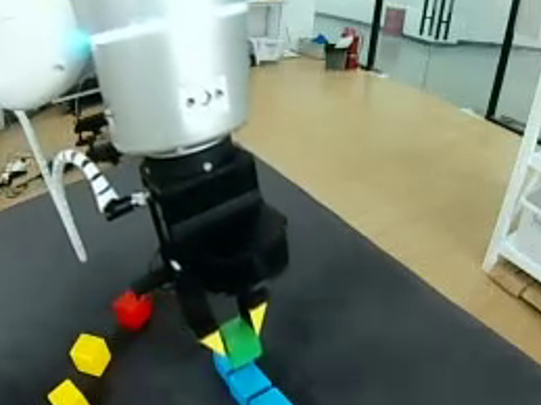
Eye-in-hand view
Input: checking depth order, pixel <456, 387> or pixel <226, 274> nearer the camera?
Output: pixel <226, 274>
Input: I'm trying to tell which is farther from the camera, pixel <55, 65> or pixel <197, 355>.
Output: pixel <197, 355>
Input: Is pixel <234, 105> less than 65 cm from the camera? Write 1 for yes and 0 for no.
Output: 1
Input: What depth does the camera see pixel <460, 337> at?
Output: 45.5 cm
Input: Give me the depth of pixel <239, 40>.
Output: 25.5 cm
